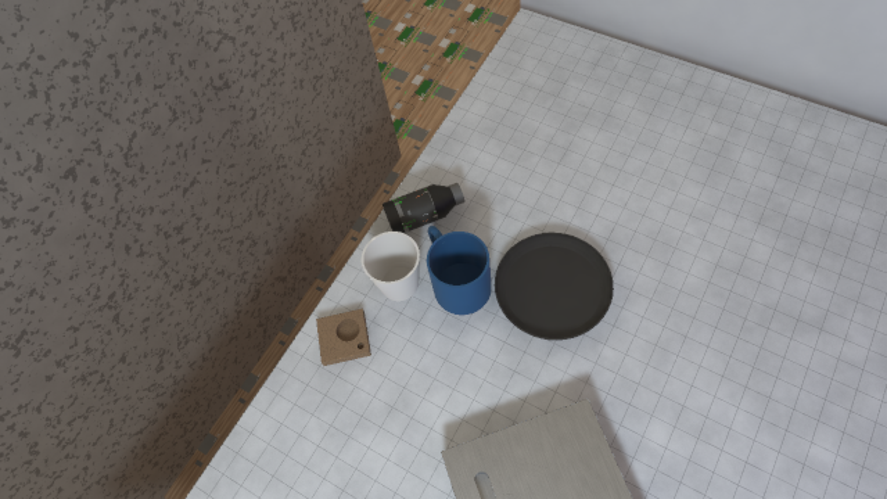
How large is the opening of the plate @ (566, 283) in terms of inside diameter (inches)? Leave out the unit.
5.8
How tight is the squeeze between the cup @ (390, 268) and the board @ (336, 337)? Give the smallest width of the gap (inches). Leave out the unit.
1.3
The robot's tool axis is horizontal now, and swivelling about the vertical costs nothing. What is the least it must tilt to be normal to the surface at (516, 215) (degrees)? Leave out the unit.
90
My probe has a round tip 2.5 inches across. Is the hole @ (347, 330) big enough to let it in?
no
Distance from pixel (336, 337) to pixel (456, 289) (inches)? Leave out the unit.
7.0
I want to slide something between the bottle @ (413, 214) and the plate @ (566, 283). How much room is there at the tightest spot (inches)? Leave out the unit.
3.7
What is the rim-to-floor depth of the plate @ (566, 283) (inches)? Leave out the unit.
0.5
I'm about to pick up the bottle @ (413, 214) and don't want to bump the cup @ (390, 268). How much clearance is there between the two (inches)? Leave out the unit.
1.3
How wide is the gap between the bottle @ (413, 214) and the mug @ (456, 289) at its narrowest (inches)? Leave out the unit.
1.2
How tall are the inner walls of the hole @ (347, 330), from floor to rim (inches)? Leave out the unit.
0.5
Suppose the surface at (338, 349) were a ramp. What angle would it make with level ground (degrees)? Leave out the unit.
1
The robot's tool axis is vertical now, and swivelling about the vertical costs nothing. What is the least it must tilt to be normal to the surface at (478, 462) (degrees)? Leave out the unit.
0
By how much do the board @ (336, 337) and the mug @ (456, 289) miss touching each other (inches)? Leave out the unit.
3.8
